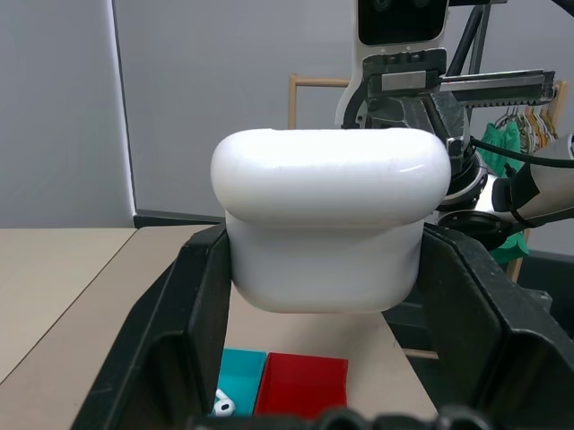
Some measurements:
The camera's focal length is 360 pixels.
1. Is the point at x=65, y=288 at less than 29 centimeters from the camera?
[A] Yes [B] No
B
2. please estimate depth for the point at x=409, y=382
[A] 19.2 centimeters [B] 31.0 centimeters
B
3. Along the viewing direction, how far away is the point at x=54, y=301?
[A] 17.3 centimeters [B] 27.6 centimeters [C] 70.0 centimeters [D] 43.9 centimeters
D
